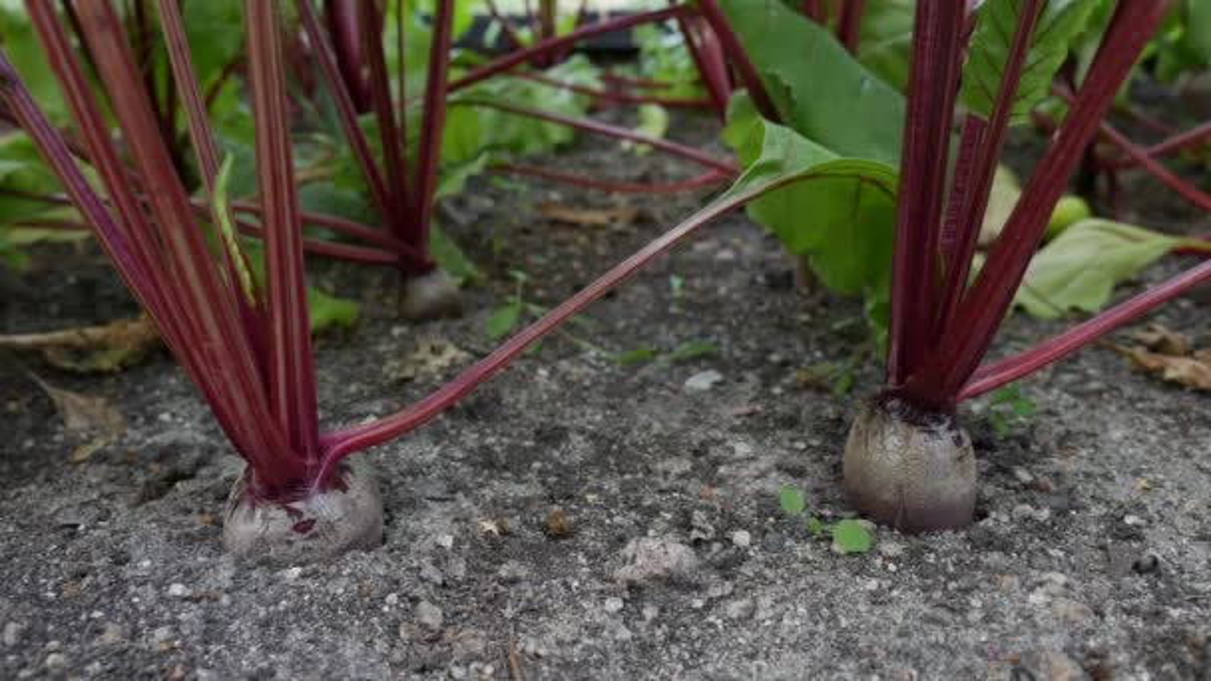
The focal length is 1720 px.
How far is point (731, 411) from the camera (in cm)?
77.6
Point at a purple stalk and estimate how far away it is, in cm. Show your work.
Pixel: (526, 337)
Opposite edges: (323, 468), (809, 178)
Size in pixels = sqrt((809 - 323)**2 + (468 - 178)**2) = 566 px
True size ~ 21.4 cm
Distance from the camera = focal length * true size / size in pixels = 1720 * 21.4 / 566 = 65.0 cm
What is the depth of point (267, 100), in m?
0.590
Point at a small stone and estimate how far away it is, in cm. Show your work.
Pixel: (656, 562)
Opposite edges: (614, 572), (698, 560)
Size in pixels = sqrt((698 - 614)**2 + (572 - 560)**2) = 85 px
True size ~ 3.2 cm
Distance from the camera = focal length * true size / size in pixels = 1720 * 3.2 / 85 = 64.8 cm
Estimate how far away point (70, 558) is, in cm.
66.1
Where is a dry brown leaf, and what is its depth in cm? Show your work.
Pixel: (590, 216)
Opposite edges: (538, 212), (638, 218)
Size in pixels = sqrt((638 - 538)**2 + (218 - 212)**2) = 100 px
True size ~ 6.1 cm
Distance from the camera = focal length * true size / size in pixels = 1720 * 6.1 / 100 = 104.9 cm
